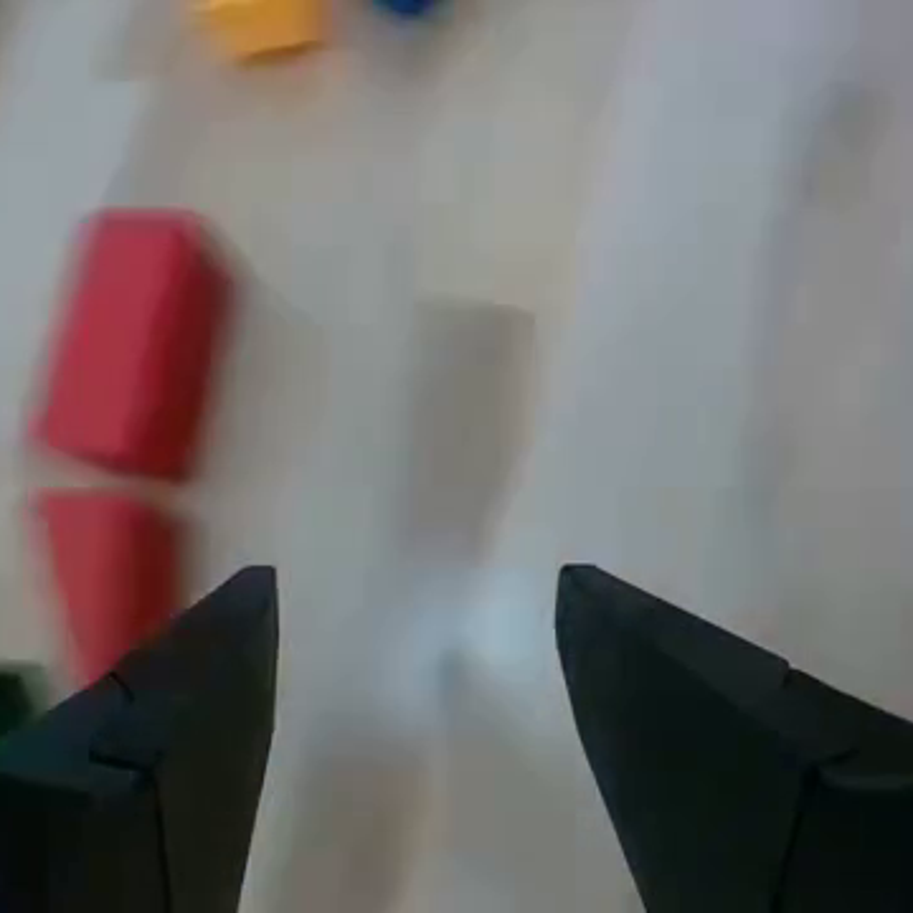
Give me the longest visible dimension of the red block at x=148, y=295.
63 mm
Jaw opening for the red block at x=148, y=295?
36 mm
